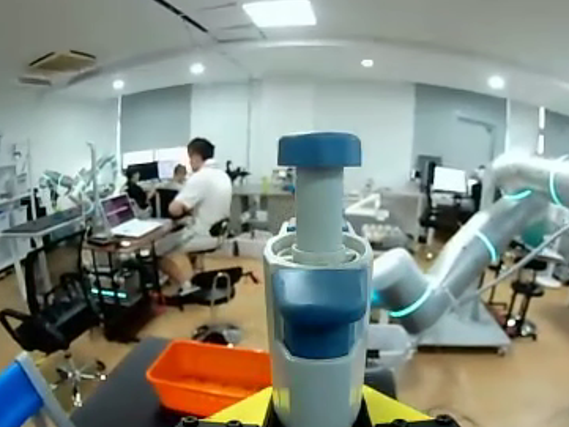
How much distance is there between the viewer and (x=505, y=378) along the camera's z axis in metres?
1.596

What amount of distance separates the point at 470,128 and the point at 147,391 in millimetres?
5718

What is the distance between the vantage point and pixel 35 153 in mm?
4090

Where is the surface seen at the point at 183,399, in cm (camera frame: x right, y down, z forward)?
(-20.7, 35.6, 56.4)

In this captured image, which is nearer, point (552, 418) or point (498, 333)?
point (552, 418)

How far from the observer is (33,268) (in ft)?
3.912

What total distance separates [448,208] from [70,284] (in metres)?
4.533

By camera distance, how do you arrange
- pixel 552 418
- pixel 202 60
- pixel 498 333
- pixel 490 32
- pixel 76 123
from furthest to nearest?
1. pixel 76 123
2. pixel 202 60
3. pixel 490 32
4. pixel 498 333
5. pixel 552 418

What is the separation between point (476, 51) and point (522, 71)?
683 millimetres

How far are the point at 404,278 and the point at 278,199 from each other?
345.0cm

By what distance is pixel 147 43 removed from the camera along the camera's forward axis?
3.345 meters

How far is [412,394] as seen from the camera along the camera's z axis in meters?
1.577

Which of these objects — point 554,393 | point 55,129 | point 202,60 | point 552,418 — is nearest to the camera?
point 552,418

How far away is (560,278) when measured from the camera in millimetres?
3175

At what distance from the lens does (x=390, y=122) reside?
16.622 feet

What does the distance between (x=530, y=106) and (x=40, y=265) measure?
668.5 cm

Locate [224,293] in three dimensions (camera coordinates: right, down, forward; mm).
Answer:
(-380, 495, 2034)

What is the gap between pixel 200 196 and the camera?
2.613 metres

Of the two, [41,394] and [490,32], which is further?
[490,32]

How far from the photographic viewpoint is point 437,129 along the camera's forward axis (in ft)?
16.285

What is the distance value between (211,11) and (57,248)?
8.230 ft

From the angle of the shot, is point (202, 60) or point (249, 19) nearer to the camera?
point (249, 19)

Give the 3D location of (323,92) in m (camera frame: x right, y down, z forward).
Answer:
(0.598, -1.981, 5.156)
